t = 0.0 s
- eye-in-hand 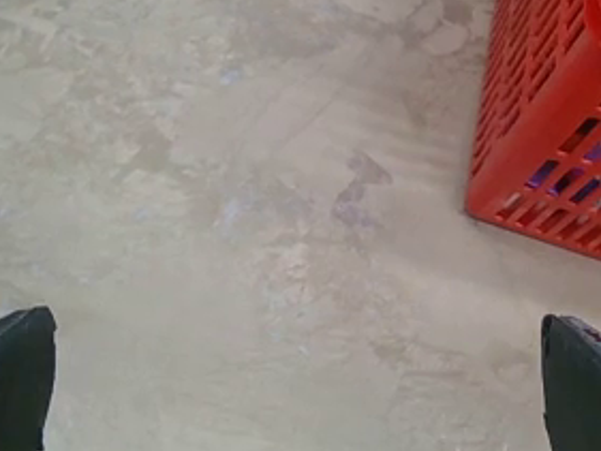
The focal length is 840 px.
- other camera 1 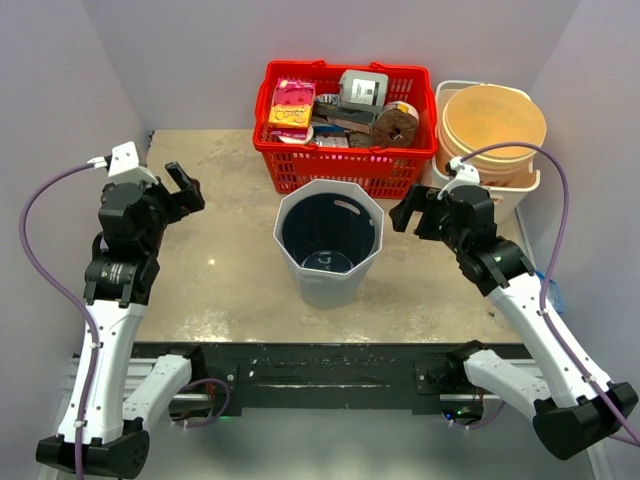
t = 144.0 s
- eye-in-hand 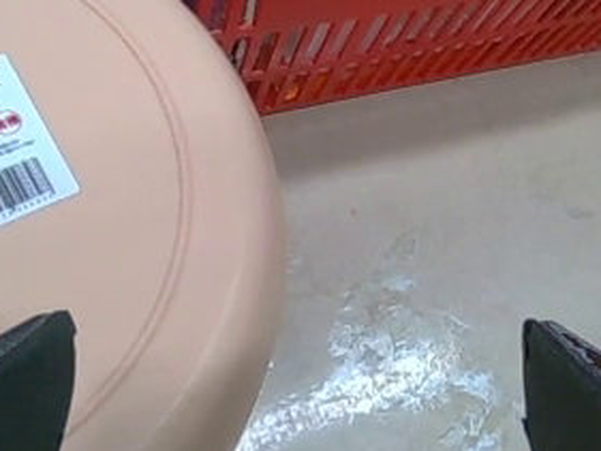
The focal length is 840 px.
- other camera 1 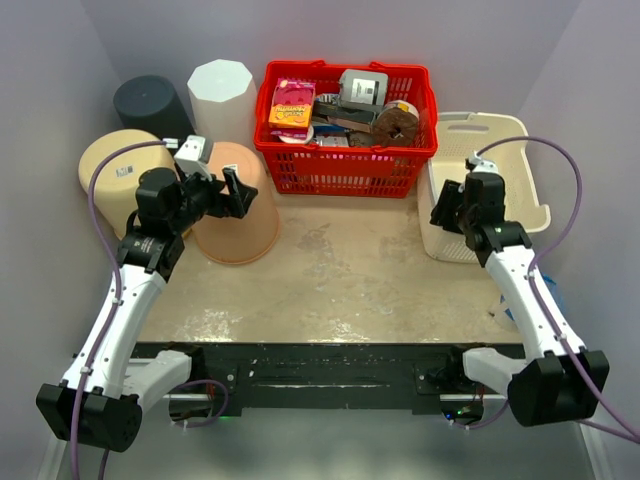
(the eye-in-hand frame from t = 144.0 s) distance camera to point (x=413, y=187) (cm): 51.5
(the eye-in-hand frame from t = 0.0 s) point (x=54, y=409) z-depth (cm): 44.8
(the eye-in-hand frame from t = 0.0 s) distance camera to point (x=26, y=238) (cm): 48.3
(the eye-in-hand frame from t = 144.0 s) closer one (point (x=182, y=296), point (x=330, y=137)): point (x=182, y=296)
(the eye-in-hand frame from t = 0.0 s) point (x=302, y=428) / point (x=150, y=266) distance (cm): 12.8
